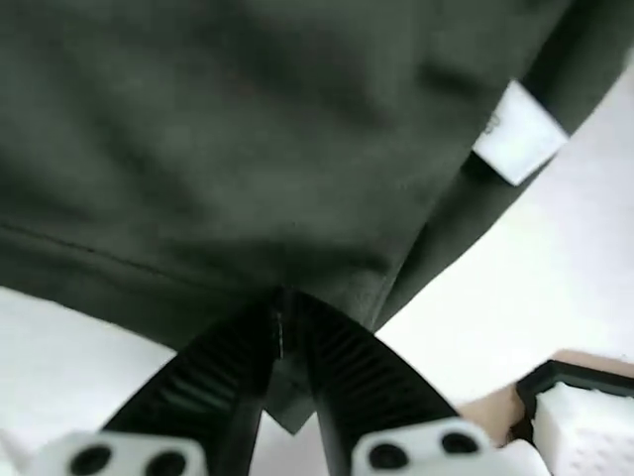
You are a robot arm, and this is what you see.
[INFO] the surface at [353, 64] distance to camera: 10cm
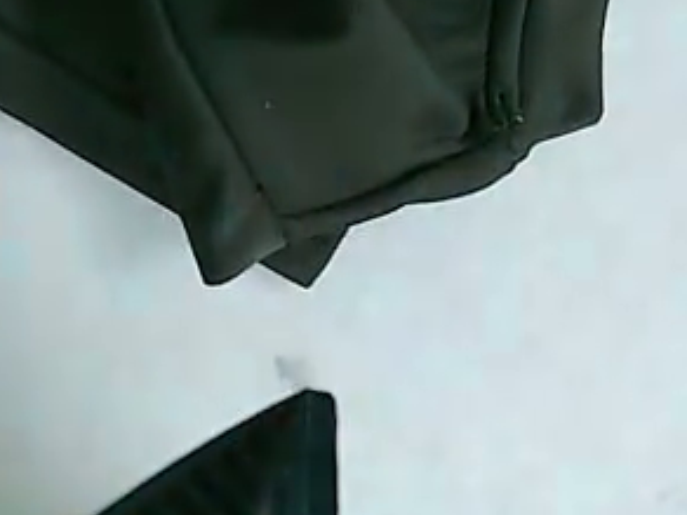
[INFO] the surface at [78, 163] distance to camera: 24cm
